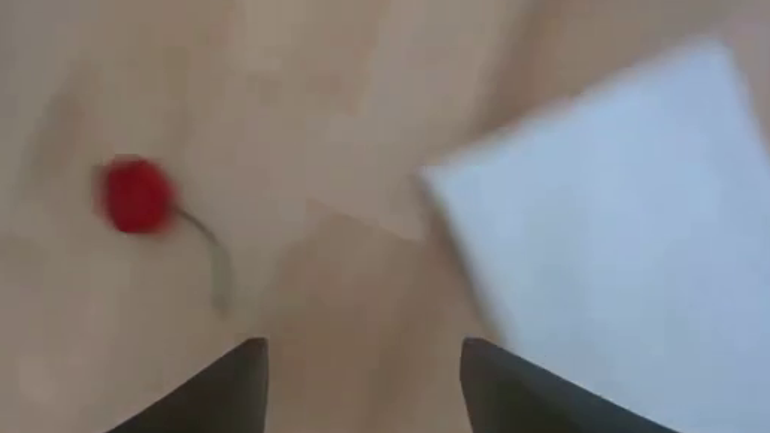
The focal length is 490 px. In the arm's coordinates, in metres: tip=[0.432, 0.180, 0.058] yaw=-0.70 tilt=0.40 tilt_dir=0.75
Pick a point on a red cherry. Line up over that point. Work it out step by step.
Red cherry: at (139, 193)
Spot straight below the gripper: (347, 329)
Offset right in the image ≈ -0.069 m
Offset up in the image ≈ 0.046 m
Image right, in the arm's axes = (cos(yaw), sin(yaw)) = (cos(-0.70), sin(-0.70)) = (0.765, -0.644)
Image up, in the arm's axes = (-sin(yaw), cos(yaw)) = (0.644, 0.765)
Move = offset right * image right + offset up * image up = -0.069 * (0.765, -0.644) + 0.046 * (0.644, 0.765) = (-0.023, 0.080) m
New position = tip + move = (0.432, 0.180) + (-0.023, 0.080) = (0.409, 0.260) m
Length of the move = sqrt((-0.023)^2 + 0.080^2) = 0.083 m
Lined up already (within 0.02 m)? 0.083 >= 0.02, so no
